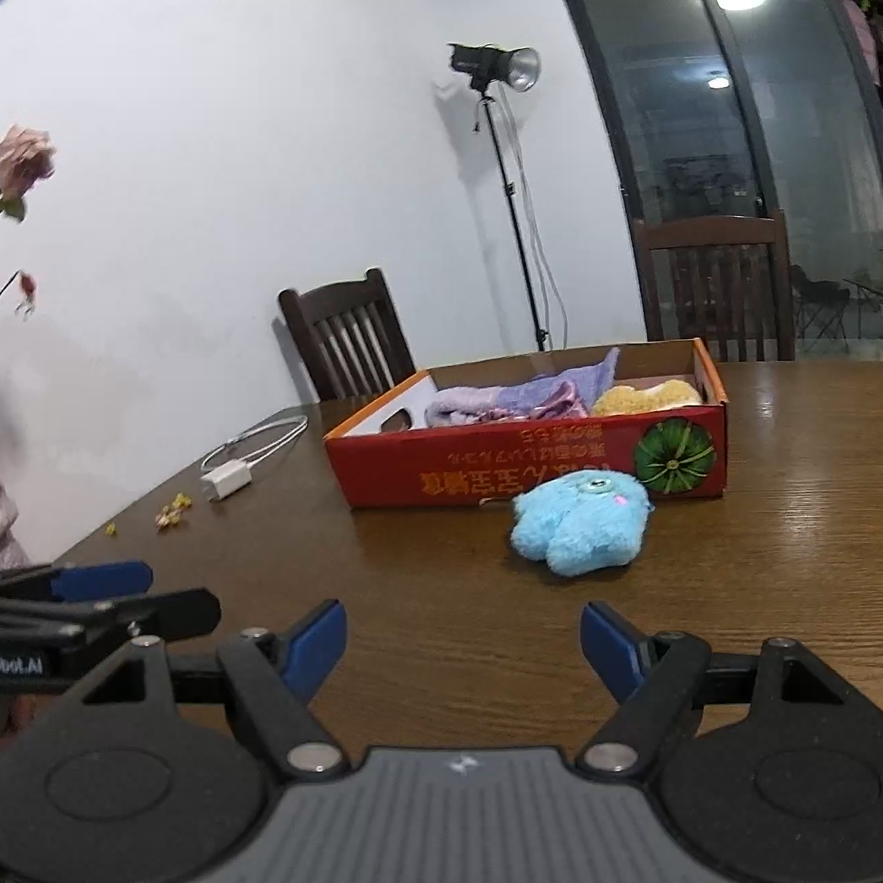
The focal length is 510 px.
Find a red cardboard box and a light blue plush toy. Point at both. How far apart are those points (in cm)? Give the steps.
Red cardboard box: at (532, 469), depth ≈ 36.7 cm
Light blue plush toy: at (577, 524), depth ≈ 29.0 cm
Difference in the image plane ≈ 3.8 cm
Depth difference = 36.7 - 29.0 = 7.7 cm
Total distance = sqrt(difference in the image plane^2 + depth difference^2) = sqrt(3.8^2 + 7.7^2) = 8.6 cm
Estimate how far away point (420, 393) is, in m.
0.57
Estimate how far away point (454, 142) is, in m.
1.65
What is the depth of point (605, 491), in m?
0.30
